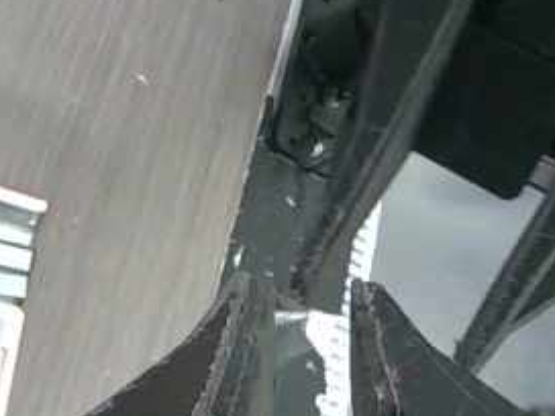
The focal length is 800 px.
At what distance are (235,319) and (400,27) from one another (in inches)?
4.30

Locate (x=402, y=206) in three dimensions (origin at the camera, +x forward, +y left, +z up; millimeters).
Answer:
(677, -107, 1)

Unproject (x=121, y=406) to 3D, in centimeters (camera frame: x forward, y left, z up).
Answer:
(8.6, 1.6, -2.1)

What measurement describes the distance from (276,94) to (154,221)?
0.501ft

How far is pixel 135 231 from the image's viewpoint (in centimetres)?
51.5

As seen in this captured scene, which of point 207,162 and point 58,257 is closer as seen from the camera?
point 58,257

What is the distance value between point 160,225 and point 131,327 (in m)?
0.069

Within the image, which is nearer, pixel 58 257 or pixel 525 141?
pixel 525 141

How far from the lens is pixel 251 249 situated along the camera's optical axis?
0.568m

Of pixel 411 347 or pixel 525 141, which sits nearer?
pixel 411 347

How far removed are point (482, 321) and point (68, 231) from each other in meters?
0.348

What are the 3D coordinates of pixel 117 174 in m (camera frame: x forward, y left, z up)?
(0.516, 0.101, 0.022)

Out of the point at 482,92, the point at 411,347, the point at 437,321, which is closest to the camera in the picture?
the point at 411,347

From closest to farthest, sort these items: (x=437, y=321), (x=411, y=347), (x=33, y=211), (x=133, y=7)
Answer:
(x=411, y=347) → (x=33, y=211) → (x=133, y=7) → (x=437, y=321)

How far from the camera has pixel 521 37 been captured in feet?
0.705

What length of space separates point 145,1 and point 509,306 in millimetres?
438

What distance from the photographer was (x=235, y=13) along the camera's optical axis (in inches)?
24.02

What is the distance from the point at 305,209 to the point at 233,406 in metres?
0.521

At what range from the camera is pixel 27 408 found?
1.472ft

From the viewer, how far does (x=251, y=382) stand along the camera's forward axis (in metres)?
0.105

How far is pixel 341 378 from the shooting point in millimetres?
590

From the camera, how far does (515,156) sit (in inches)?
9.27

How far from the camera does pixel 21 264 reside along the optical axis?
456 millimetres
